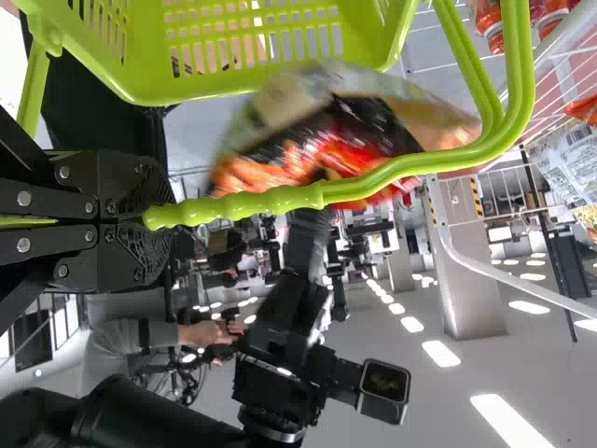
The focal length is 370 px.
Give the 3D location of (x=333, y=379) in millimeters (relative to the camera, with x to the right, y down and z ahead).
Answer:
(33, 149, 341)

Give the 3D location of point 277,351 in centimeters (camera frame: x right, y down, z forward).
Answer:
(-1.8, 11.6, 32.3)

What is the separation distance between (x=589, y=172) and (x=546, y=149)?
73mm

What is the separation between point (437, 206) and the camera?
0.592m

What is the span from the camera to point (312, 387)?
357 mm

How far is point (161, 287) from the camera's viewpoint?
113.9 cm

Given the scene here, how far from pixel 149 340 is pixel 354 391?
971 mm

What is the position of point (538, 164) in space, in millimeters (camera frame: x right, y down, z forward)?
(361, -83, 544)

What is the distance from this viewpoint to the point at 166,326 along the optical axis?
116.9cm

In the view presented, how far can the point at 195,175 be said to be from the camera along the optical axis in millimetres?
3446

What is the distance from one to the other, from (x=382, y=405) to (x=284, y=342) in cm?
10.5

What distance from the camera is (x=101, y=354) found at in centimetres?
107.4

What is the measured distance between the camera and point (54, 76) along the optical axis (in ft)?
3.436

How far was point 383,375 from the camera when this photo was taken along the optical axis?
337mm

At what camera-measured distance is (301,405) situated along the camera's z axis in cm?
36.2
